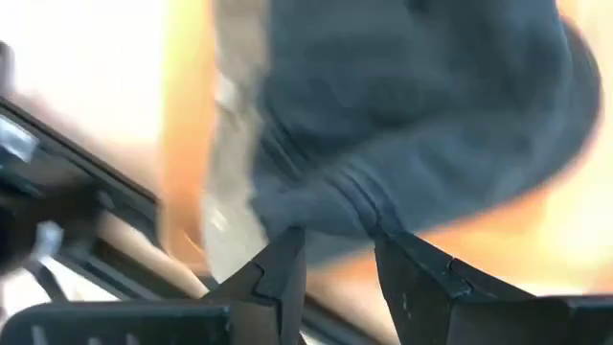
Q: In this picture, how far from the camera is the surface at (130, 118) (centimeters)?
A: about 22.7 centimeters
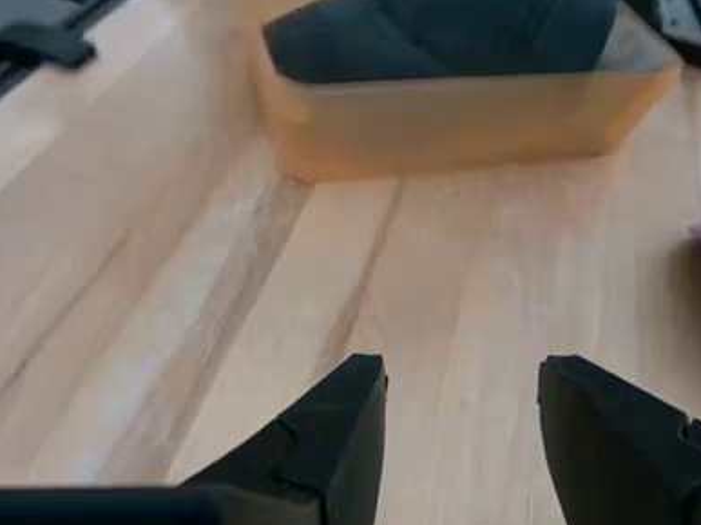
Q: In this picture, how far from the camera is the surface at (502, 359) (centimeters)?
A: about 26.9 centimeters
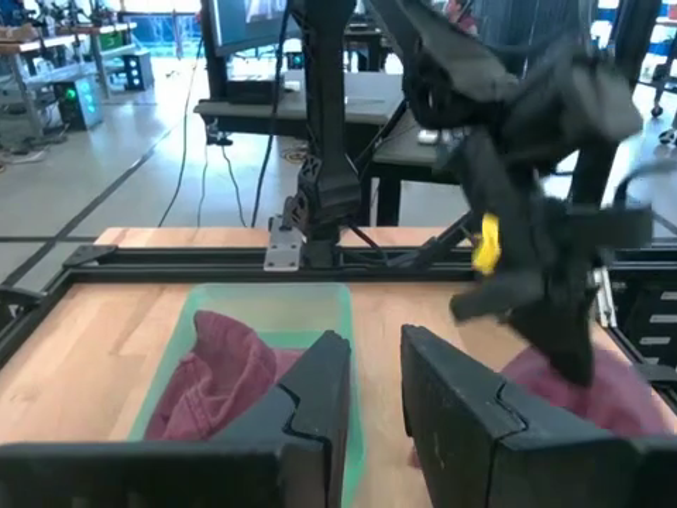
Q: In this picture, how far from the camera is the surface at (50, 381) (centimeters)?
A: about 48.7 centimeters
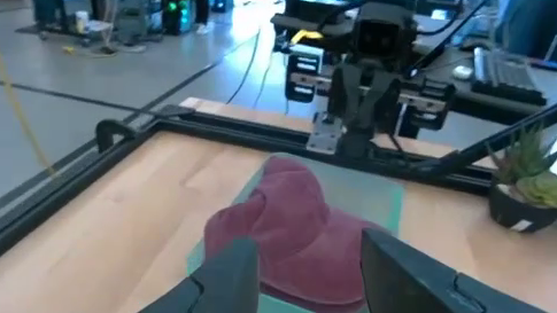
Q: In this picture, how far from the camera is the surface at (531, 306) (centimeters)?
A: about 6.0 centimeters
